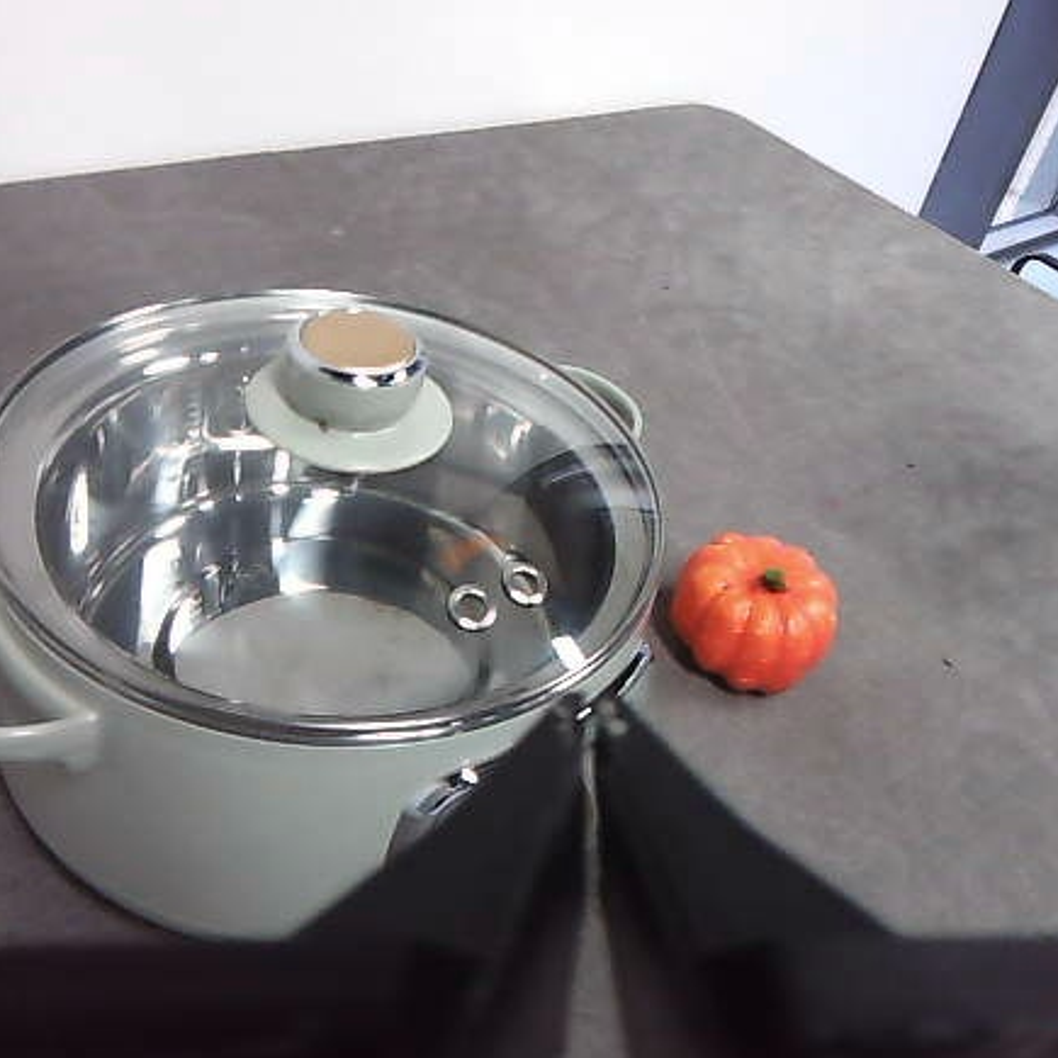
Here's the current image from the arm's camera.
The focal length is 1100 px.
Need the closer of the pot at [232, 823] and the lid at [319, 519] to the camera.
the pot
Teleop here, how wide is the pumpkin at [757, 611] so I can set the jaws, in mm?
80 mm
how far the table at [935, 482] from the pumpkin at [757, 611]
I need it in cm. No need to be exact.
26 cm
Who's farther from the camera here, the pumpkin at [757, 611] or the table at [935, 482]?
the table
